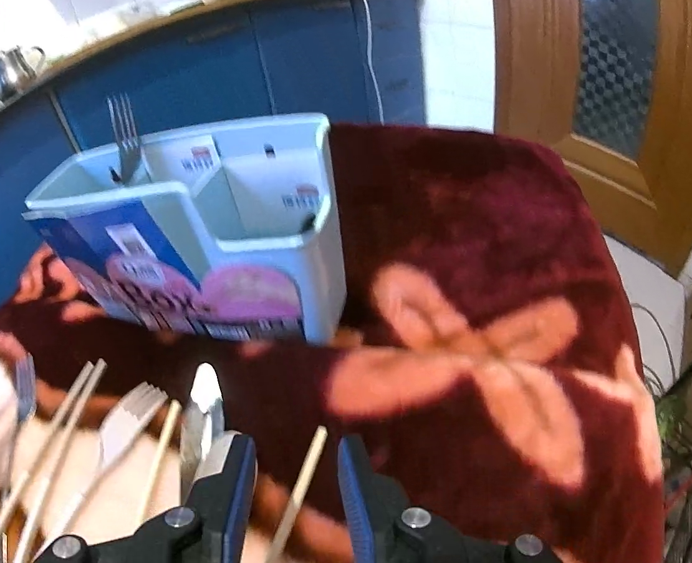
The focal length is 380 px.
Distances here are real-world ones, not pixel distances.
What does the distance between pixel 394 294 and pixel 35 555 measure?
0.28m

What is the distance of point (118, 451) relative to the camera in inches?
6.53

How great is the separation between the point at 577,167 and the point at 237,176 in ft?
4.36

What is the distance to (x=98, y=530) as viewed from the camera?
136mm

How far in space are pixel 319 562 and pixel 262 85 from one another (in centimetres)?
95.1

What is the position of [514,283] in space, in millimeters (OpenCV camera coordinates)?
(113, -2, 240)

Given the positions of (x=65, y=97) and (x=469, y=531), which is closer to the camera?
(x=469, y=531)

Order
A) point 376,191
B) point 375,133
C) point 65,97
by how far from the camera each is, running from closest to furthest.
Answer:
1. point 376,191
2. point 375,133
3. point 65,97

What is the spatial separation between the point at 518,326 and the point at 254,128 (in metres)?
0.19

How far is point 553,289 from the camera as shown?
0.763ft

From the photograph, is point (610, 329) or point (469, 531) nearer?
point (469, 531)

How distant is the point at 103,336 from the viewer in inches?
9.27

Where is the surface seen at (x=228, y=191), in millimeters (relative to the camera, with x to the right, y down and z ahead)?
(-67, -54, 215)

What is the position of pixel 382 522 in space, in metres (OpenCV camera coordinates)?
(0.010, 0.052, 0.072)

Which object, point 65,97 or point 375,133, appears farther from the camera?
point 65,97

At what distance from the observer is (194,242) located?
166 millimetres

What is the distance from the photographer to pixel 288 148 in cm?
19.6

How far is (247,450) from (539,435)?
0.465 feet

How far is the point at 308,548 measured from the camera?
0.13 metres

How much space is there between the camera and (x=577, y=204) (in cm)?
29.6

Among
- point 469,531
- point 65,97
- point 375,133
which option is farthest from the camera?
point 65,97

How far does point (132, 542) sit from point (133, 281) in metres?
0.17

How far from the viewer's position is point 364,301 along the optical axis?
0.835 ft
